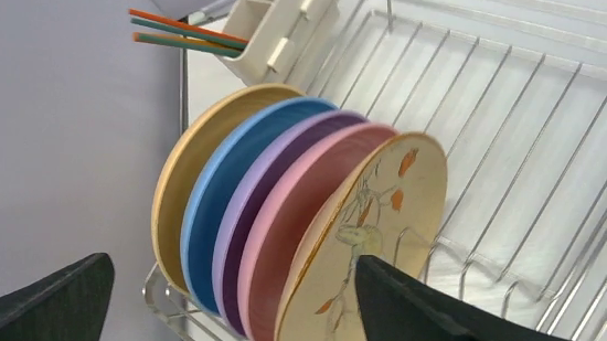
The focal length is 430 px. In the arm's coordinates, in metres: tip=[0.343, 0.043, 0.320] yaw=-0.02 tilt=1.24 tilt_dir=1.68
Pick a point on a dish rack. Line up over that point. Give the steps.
Dish rack: at (519, 107)
Spot straight below the gripper: (342, 317)
Error right in the image ≈ 0.167 m
Error up in the image ≈ 0.194 m
Image right, in the arm's axes = (cos(yaw), sin(yaw)) = (cos(-0.02), sin(-0.02)) = (1.000, -0.020)
Image up, in the arm's axes = (-sin(yaw), cos(yaw)) = (0.020, 1.000)
Move = error right × image right + error up × image up = 0.167 × (1.000, -0.020) + 0.194 × (0.020, 1.000) = (0.171, 0.191) m
New position = tip + move = (0.343, 0.043) + (0.171, 0.191) = (0.514, 0.234) m
Length of the move = √(0.171² + 0.191²) = 0.256 m
Lined up already (within 0.02 m)? 0.256 ≥ 0.02, so no
